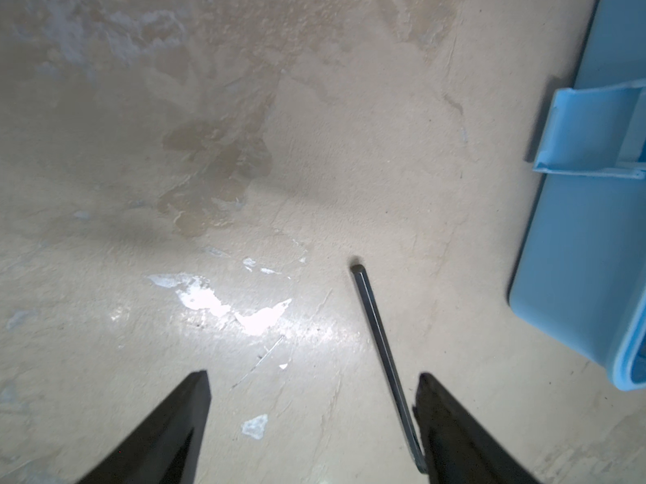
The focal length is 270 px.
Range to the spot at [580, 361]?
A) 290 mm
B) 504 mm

A)

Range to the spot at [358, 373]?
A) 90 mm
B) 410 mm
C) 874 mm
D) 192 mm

D)

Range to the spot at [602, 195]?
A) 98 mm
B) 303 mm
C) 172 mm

C)

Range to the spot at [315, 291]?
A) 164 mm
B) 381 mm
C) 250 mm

A)

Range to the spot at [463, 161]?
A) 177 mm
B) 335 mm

A)

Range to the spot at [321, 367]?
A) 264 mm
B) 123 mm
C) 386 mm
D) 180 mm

D)

